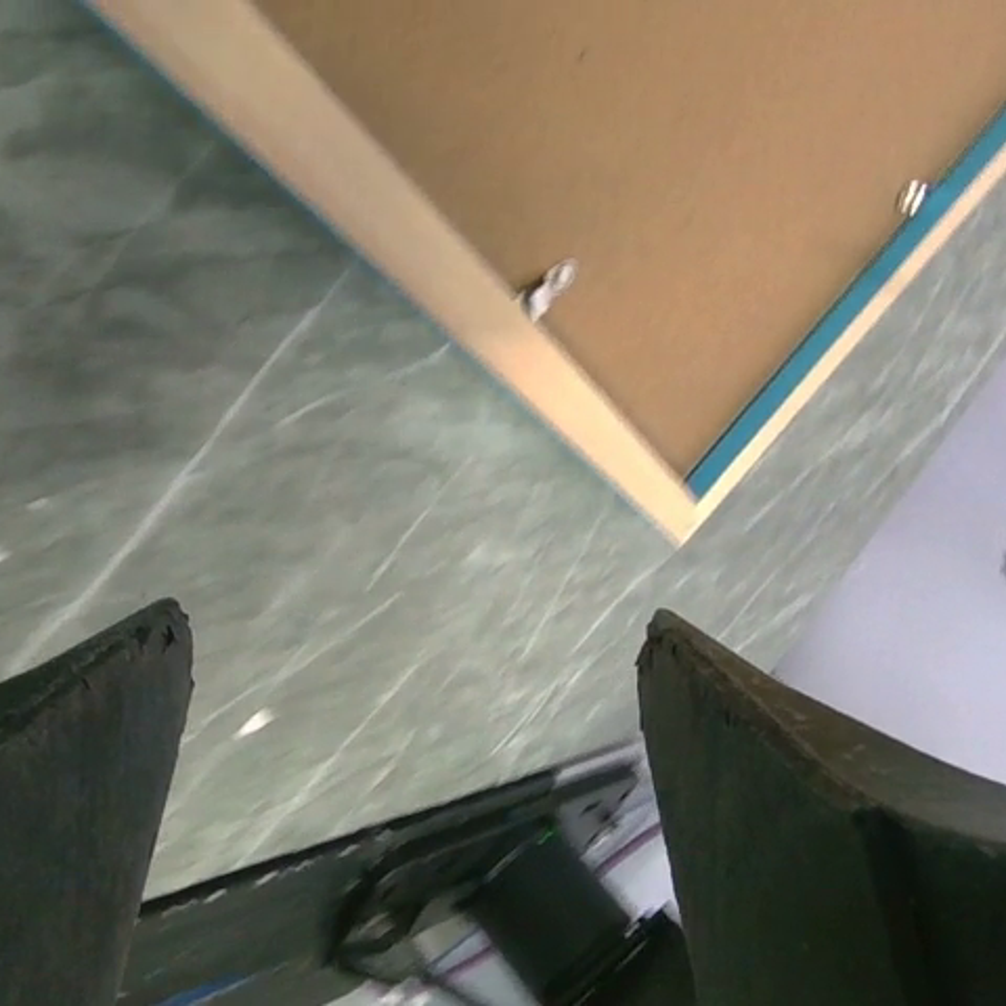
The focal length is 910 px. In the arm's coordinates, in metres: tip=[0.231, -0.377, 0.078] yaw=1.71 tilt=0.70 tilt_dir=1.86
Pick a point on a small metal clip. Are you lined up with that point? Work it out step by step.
Small metal clip: at (535, 298)
Spot straight below the gripper: (219, 419)
Offset right in the image ≈ 0.072 m
Offset up in the image ≈ 0.007 m
Image right, in the arm's axes = (cos(yaw), sin(yaw)) = (cos(1.71), sin(1.71)) = (-0.139, 0.990)
Image up, in the arm's axes = (-sin(yaw), cos(yaw)) = (-0.990, -0.139)
Move = offset right × image right + offset up × image up = 0.072 × (-0.139, 0.990) + 0.007 × (-0.990, -0.139) = (-0.017, 0.070) m
Goal = tip + move = (0.231, -0.377) + (-0.017, 0.070) = (0.214, -0.307) m
Distance to move = √((-0.017)² + 0.070²) = 0.072 m
Lined up (within 0.02 m)? 0.072 ≥ 0.02, so no
